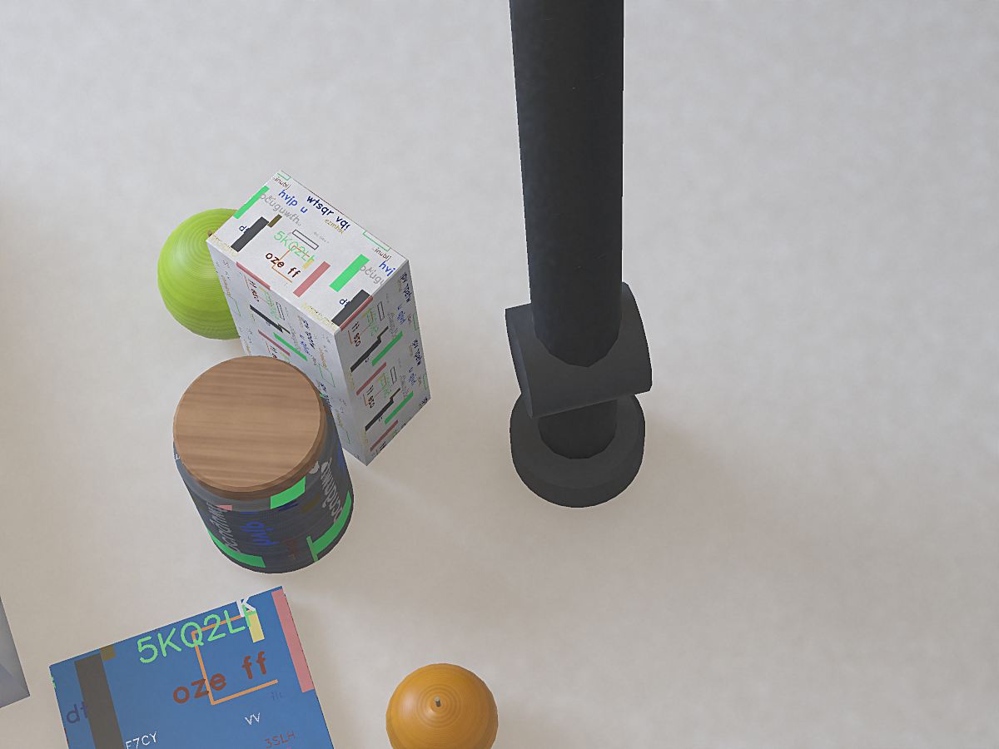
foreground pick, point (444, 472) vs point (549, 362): point (549, 362)
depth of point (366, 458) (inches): 39.7
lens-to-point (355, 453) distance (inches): 39.8
